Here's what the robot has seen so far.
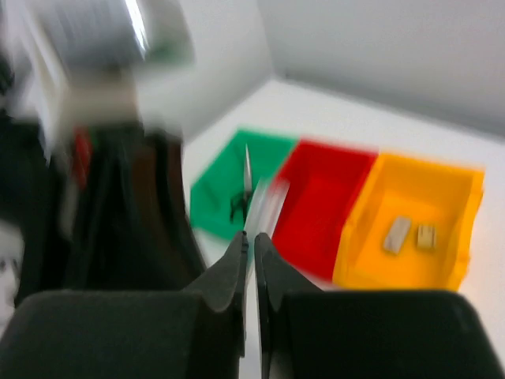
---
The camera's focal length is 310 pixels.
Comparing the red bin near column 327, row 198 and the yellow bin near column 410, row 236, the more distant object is the red bin.
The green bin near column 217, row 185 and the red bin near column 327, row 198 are 17.9 centimetres apart.
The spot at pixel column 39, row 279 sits 14.1 centimetres from the camera.
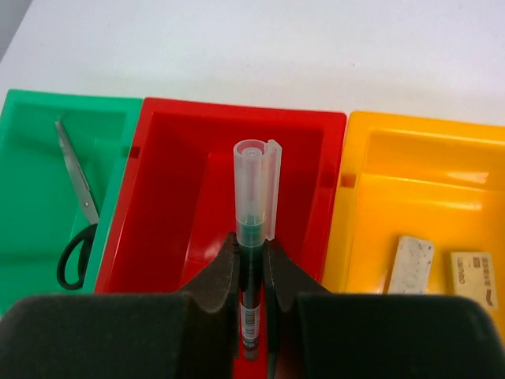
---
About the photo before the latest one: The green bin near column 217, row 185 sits 51.5 centimetres from the camera.
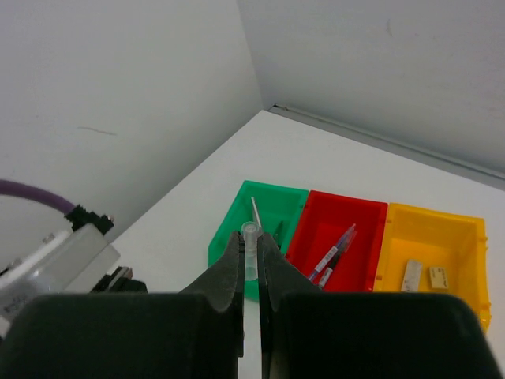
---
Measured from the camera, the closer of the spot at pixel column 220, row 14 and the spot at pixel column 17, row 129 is the spot at pixel column 17, row 129.
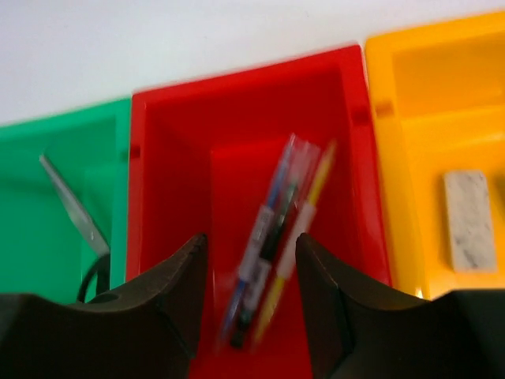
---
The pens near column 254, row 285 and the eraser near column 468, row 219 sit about 12.6 centimetres from each other.
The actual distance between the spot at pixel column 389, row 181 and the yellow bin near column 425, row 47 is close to 5.7 centimetres.
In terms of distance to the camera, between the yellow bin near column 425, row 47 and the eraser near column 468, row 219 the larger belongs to the eraser.
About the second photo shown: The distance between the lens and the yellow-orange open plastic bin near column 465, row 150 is 14.4 centimetres.
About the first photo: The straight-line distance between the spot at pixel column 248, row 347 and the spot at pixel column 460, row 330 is 38.5 centimetres.
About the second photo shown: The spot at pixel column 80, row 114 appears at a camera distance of 21.4 centimetres.
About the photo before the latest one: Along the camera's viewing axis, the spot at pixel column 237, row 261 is 10.4 centimetres out.
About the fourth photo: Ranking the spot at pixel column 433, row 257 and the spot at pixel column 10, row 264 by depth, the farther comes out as the spot at pixel column 10, row 264.
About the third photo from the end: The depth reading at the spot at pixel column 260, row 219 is 11.1 centimetres.
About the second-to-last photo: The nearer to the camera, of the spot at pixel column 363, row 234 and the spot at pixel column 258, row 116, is the spot at pixel column 363, row 234.
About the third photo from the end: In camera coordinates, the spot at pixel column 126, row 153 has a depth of 18.5 centimetres.
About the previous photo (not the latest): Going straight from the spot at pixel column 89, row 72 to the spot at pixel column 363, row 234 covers 54.6 centimetres.
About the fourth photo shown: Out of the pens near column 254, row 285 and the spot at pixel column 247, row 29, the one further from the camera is the spot at pixel column 247, row 29.
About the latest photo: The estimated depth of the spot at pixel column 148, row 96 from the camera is 15.9 centimetres.
